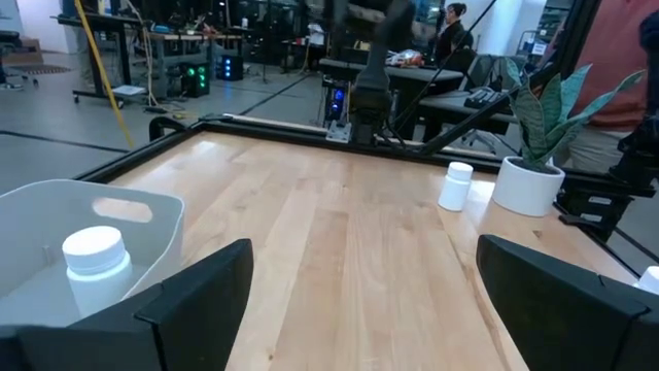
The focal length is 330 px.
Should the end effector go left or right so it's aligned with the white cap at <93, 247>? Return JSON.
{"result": "left"}

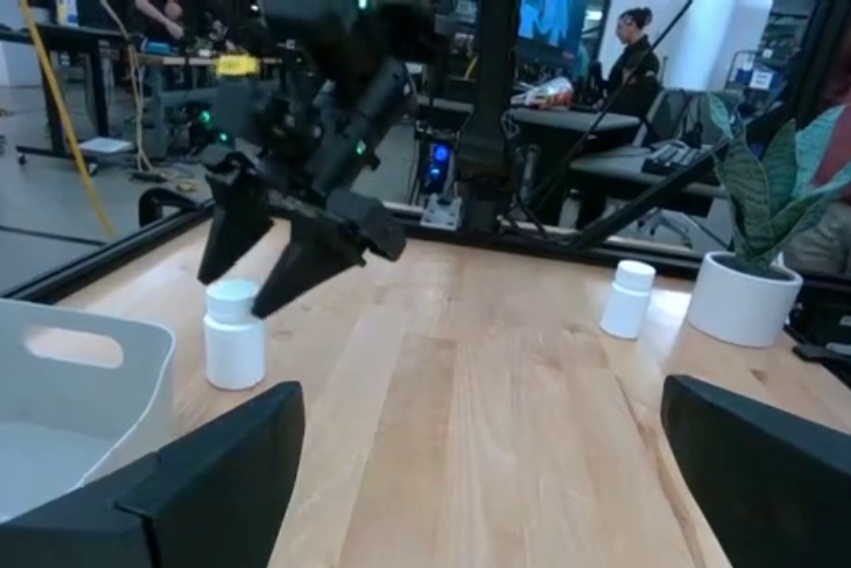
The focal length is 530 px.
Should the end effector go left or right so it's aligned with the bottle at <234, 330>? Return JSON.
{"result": "left"}

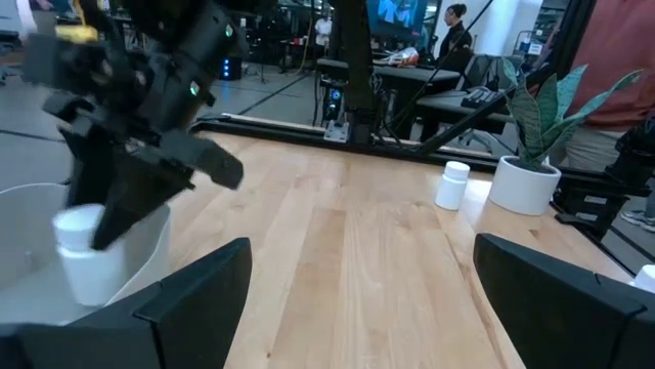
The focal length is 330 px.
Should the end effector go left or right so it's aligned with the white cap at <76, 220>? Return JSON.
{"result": "left"}

